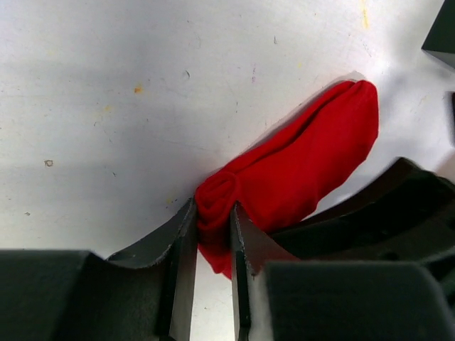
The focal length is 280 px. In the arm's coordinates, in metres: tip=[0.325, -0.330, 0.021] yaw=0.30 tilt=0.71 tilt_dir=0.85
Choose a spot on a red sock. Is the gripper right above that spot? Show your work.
Red sock: pixel (280, 179)
Going straight down, the gripper lands at: (215, 205)
Gap right in the picture ≈ 0.046 m
Gap up in the picture ≈ 0.002 m
Picture right, in the arm's axes = (cos(yaw), sin(yaw)) = (cos(0.30), sin(0.30)) = (0.955, 0.296)
Picture up, in the arm's axes = (-sin(yaw), cos(yaw)) = (-0.296, 0.955)
Move = gap right × picture right + gap up × picture up = 0.046 × (0.955, 0.296) + 0.002 × (-0.296, 0.955) = (0.043, 0.016) m
Target = tip + move = (0.325, -0.330) + (0.043, 0.016) = (0.368, -0.314) m
Length of the move = √(0.043² + 0.016²) = 0.046 m
Lined up (within 0.02 m)? 0.046 ≥ 0.02, so no
